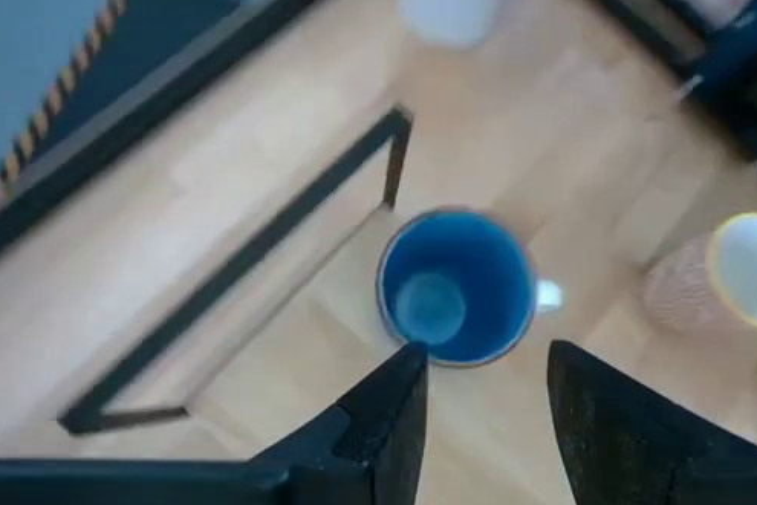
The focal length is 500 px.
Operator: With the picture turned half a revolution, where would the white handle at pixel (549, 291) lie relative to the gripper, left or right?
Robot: left
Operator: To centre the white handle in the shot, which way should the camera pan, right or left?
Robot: right
